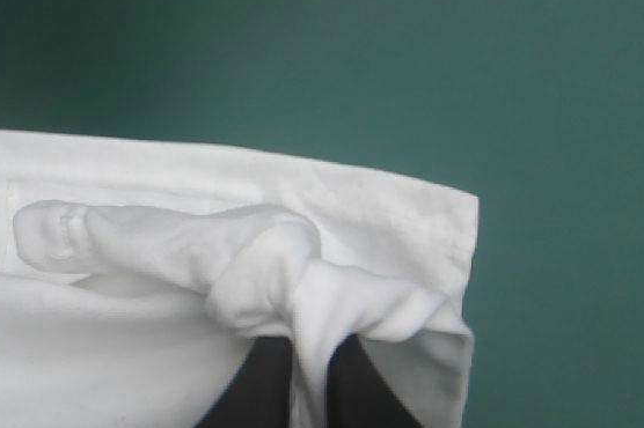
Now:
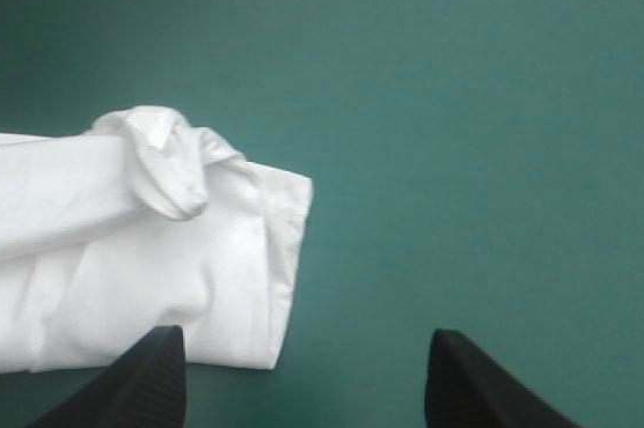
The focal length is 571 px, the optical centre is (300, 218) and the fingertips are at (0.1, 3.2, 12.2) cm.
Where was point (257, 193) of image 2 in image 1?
[404, 217]
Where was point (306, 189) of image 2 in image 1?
[472, 212]
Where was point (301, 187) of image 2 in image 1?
[465, 210]
